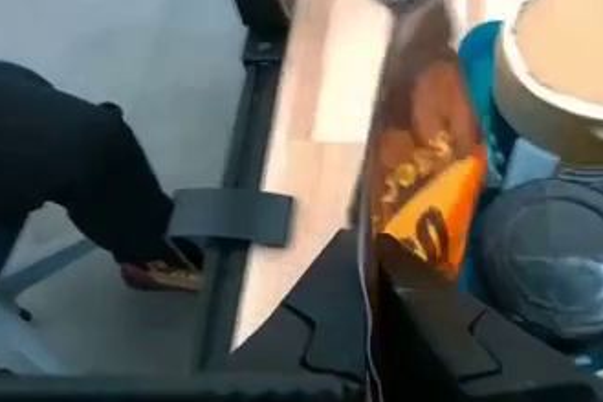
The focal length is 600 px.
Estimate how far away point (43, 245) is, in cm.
113.8
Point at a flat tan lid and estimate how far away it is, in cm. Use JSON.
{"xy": [602, 46], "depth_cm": 17.8}
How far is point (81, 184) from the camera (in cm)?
70.5
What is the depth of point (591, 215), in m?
0.16
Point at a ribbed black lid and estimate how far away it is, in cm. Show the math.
Pixel: (559, 254)
Edge pixels: (532, 181), (599, 340)
Size in the image = √((599 - 532)² + (340 - 181)²) = 173 px
Physical size ≈ 4.3 cm
Distance = focal length · physical size / size in the image = 600 · 4.3 / 173 = 14.9 cm
